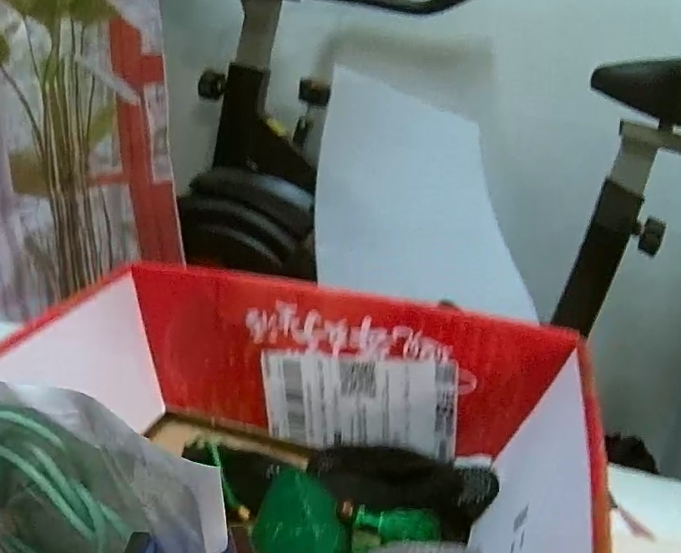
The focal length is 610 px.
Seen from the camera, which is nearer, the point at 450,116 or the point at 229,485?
the point at 229,485

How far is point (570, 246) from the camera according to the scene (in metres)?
1.11

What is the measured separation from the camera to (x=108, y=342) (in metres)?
0.40

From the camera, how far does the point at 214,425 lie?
44.3 cm

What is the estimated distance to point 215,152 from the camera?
1015 mm

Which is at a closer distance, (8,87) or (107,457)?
(107,457)

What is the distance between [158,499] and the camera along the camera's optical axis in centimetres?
12.8

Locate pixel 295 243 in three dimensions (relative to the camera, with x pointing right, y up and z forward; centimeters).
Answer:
(-7.0, 5.3, 99.4)

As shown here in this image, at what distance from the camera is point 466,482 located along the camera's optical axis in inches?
13.13

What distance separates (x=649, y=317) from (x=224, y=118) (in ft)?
2.79

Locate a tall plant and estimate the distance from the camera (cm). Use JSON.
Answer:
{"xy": [51, 66], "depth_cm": 67.1}

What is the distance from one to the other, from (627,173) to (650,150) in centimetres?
5.0

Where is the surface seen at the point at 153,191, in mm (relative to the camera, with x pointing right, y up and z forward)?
(-266, 129, 883)

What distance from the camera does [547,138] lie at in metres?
1.08

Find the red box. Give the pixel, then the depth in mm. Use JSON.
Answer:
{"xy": [585, 399], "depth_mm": 293}

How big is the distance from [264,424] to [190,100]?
777 millimetres

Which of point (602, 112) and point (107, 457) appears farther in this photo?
point (602, 112)

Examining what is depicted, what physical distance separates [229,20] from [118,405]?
936mm

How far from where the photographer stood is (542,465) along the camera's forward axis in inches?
11.85
